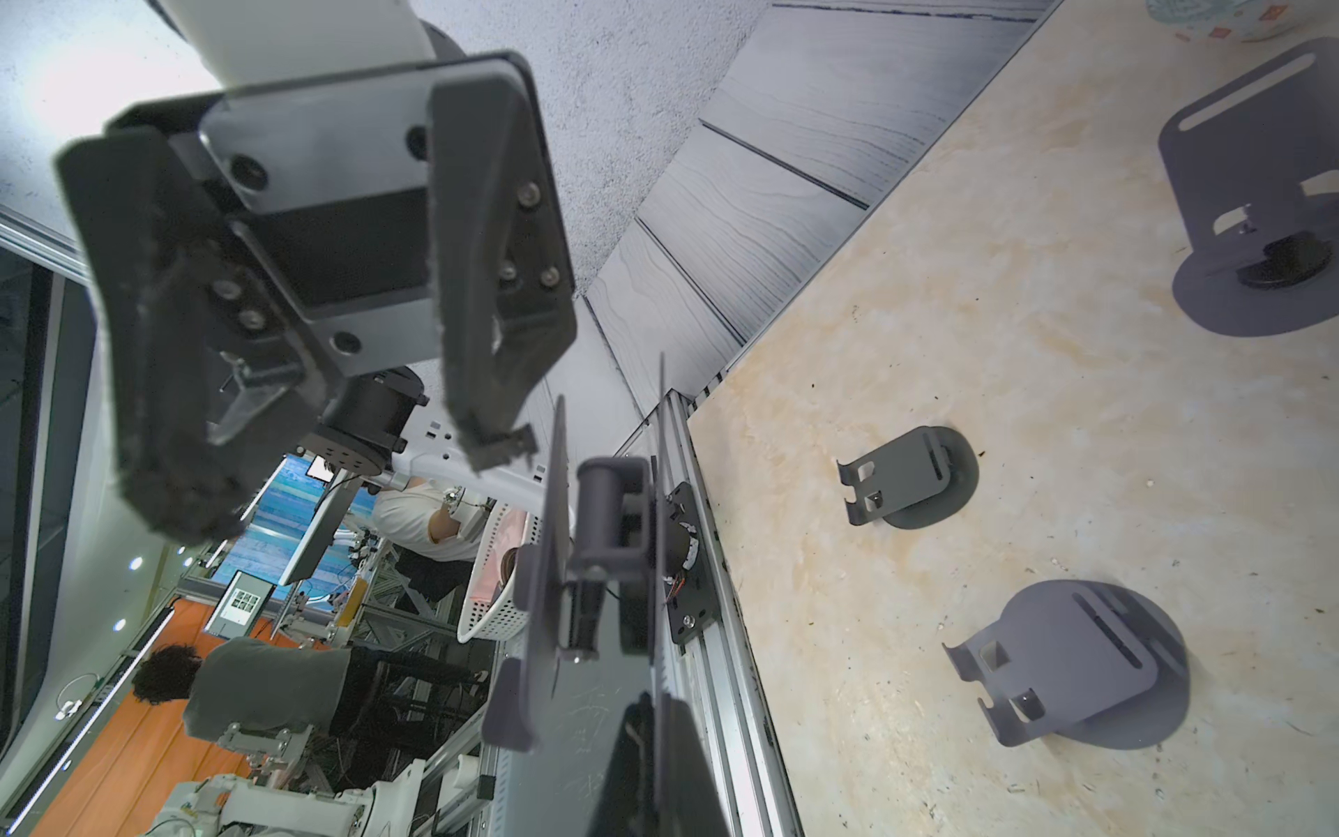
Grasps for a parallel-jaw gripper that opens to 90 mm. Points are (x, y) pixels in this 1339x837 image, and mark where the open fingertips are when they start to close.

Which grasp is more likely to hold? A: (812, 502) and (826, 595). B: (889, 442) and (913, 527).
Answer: B

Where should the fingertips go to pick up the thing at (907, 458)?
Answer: [[900, 431], [922, 529]]

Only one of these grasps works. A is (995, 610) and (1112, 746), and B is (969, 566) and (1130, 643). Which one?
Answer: A

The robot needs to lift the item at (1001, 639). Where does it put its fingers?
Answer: [[999, 601], [1116, 746]]

